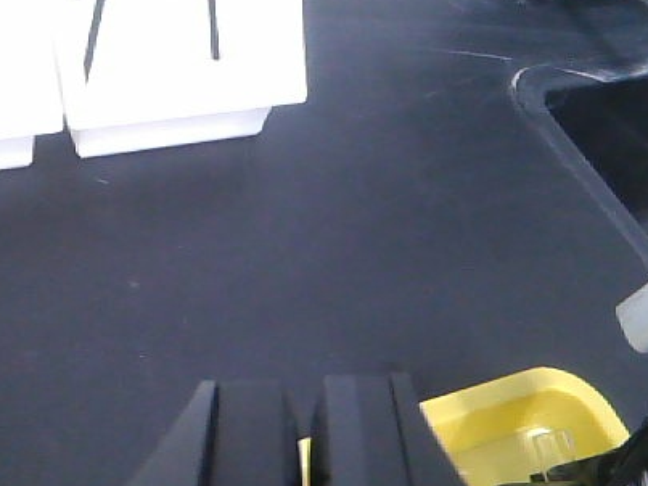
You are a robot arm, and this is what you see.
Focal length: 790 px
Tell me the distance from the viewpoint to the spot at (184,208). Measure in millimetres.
Depth: 509 mm.
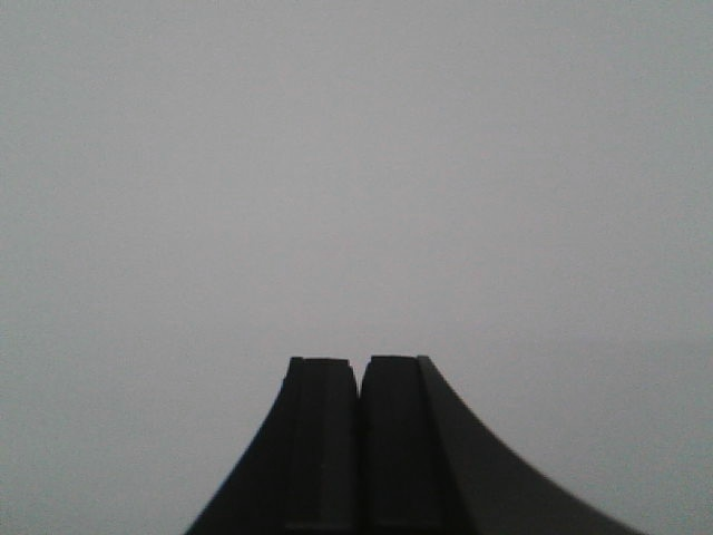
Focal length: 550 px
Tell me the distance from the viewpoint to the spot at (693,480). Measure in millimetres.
Depth: 567 mm.
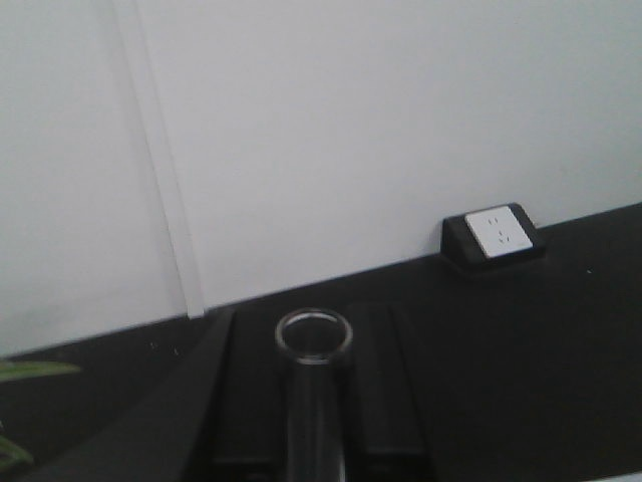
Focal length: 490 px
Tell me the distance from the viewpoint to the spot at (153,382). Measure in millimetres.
Depth: 646 mm.
